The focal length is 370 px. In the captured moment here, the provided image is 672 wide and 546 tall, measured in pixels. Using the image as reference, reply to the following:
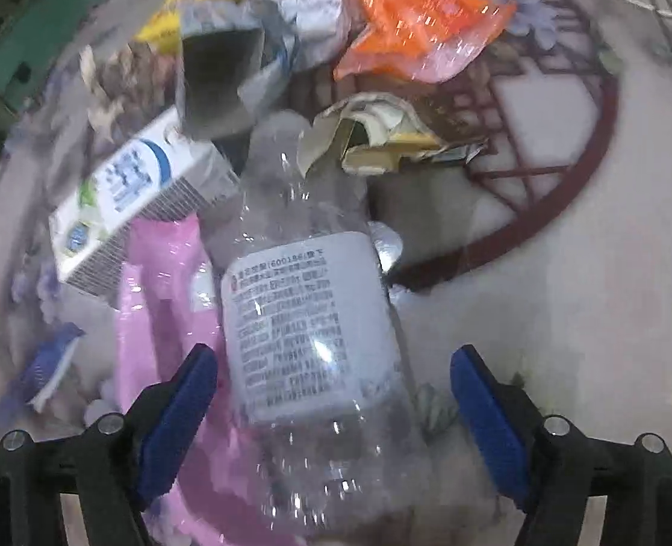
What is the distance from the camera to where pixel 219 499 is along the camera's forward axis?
0.122 m

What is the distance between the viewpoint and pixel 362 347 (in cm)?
9.6

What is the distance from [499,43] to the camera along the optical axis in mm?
191

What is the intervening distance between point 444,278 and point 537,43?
0.182 m

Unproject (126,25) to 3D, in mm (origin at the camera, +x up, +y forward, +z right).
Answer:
(309, 334, -267)

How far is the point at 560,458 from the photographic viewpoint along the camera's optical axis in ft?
0.196

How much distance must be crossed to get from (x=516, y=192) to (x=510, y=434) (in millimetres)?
123

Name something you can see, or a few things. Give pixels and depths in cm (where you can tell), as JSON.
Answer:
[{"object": "white carton", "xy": [128, 193], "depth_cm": 15.9}, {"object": "clear plastic bottle", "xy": [308, 308]}, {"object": "pink wrapper", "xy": [164, 308], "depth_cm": 13.2}]

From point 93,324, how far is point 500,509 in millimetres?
232

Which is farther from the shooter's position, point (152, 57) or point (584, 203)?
point (152, 57)

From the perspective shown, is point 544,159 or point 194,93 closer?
point 194,93

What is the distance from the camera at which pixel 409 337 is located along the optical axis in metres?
0.149

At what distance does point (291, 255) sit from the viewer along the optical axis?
0.356 feet

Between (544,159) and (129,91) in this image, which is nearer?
(544,159)

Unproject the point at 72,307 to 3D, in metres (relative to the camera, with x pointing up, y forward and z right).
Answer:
(-0.025, 0.195, -0.170)

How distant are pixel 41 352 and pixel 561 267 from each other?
0.311 metres

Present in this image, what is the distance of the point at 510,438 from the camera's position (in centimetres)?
7.0

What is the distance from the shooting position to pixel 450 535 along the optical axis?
117mm
